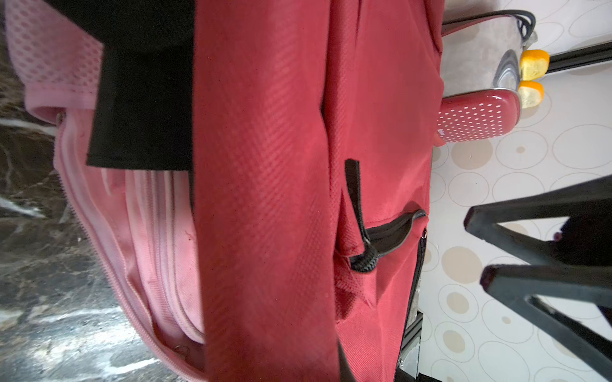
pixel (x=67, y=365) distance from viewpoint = 0.14 metres.
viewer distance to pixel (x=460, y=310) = 0.67 metres.
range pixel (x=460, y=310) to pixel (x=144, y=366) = 0.82 metres.
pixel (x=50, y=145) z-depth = 0.13 metres.
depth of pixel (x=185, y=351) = 0.16 metres.
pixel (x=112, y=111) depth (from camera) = 0.08 metres.
